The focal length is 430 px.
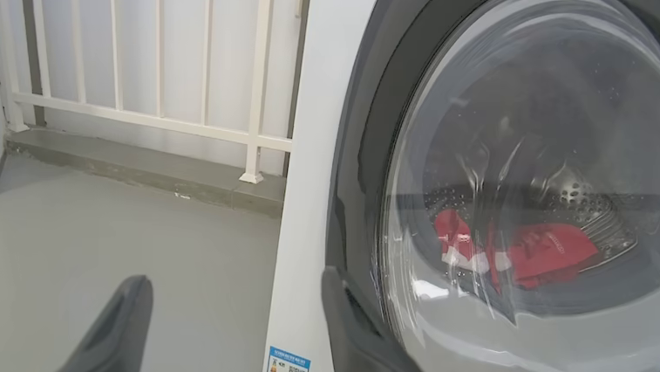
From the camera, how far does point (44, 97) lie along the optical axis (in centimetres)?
135.4

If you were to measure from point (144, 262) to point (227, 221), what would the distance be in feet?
1.060

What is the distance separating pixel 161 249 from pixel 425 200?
0.753m

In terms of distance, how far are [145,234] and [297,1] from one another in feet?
2.368

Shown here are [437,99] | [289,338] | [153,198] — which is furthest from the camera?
[153,198]

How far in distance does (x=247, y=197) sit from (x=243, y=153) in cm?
17.8

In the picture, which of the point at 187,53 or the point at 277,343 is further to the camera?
the point at 187,53

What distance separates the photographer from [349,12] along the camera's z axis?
0.457 m

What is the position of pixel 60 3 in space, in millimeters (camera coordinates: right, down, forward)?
(-853, -590, 1250)

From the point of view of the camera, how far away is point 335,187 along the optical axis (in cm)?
49.2

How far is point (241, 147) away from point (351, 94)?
3.149 ft

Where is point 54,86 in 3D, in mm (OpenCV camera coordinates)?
(-959, -352, 1364)

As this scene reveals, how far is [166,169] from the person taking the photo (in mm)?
1332

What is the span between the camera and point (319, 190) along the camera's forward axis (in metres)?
0.524

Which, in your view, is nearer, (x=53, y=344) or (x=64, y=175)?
(x=53, y=344)

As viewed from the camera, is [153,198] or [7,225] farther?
[153,198]

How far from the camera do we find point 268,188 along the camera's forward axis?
1.316 meters

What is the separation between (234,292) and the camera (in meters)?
0.922

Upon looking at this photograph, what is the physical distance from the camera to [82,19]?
125.1cm

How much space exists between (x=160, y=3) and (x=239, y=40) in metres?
0.250

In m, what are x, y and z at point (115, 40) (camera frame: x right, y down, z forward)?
(-0.652, -0.448, 1.231)

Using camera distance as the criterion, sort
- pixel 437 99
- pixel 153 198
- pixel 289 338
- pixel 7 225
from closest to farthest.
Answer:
pixel 437 99 < pixel 289 338 < pixel 7 225 < pixel 153 198

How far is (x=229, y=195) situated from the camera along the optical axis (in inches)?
50.39
